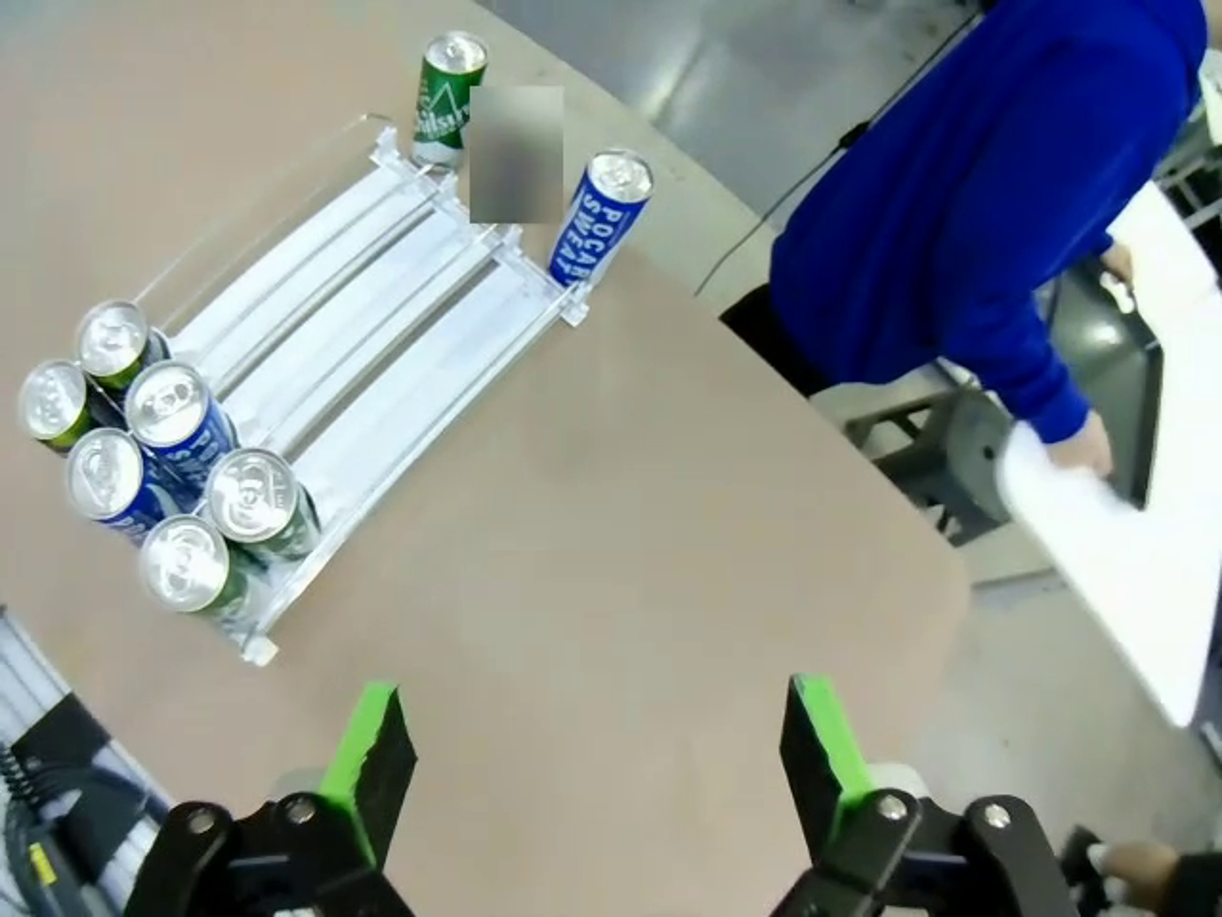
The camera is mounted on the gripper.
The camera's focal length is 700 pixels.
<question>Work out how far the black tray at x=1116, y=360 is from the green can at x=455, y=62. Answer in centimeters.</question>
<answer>101.3</answer>
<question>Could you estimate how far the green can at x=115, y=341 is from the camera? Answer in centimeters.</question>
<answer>33.9</answer>
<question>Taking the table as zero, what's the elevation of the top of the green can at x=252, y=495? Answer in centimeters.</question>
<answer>14.2</answer>
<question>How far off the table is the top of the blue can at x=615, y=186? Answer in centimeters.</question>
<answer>13.1</answer>
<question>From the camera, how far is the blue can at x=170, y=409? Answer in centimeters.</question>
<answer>32.6</answer>
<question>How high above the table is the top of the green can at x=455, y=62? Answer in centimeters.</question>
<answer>13.0</answer>
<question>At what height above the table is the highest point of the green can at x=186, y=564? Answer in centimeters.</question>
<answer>14.2</answer>
